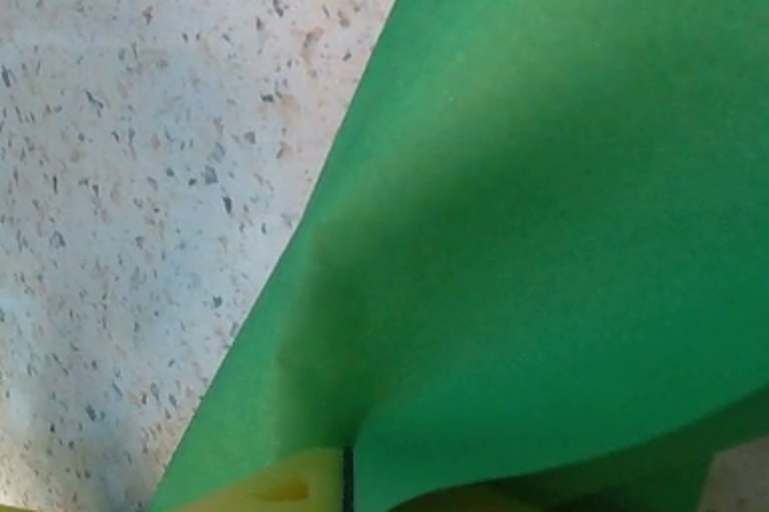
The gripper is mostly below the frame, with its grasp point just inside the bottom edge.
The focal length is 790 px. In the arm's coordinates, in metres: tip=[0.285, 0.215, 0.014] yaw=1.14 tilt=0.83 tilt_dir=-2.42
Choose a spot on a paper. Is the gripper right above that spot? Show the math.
Paper: at (665, 113)
Spot straight below the gripper: (404, 468)
Error right in the image ≈ 0.035 m
Error up in the image ≈ 0.046 m
Image right, in the arm's axes = (cos(yaw), sin(yaw)) = (cos(1.14), sin(1.14)) = (0.418, 0.909)
Image up, in the arm's axes = (-sin(yaw), cos(yaw)) = (-0.909, 0.418)
Move = error right · image right + error up · image up = 0.035 · (0.418, 0.909) + 0.046 · (-0.909, 0.418) = (-0.027, 0.051) m
New position = tip + move = (0.285, 0.215) + (-0.027, 0.051) = (0.258, 0.266) m
Distance to move = √((-0.027)² + 0.051²) = 0.058 m
Lined up (within 0.02 m)? 0.058 ≥ 0.02, so no
